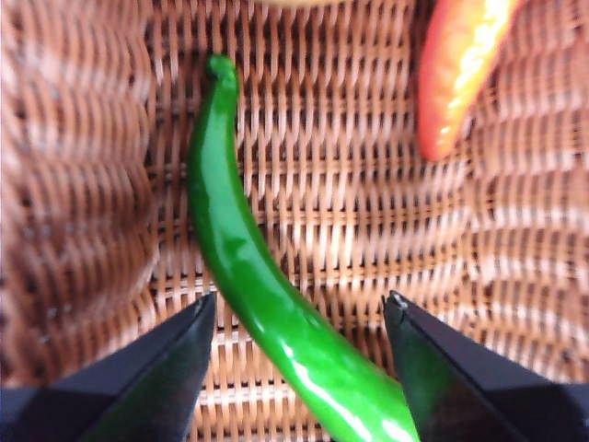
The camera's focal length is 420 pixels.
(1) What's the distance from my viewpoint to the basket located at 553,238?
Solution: 16.0 cm
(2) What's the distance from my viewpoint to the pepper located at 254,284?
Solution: 13.7 cm
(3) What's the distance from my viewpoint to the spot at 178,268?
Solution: 16.0 cm
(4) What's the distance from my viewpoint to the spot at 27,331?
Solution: 10.3 cm
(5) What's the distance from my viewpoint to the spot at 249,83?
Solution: 16.1 cm
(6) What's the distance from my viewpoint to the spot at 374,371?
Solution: 14.4 cm
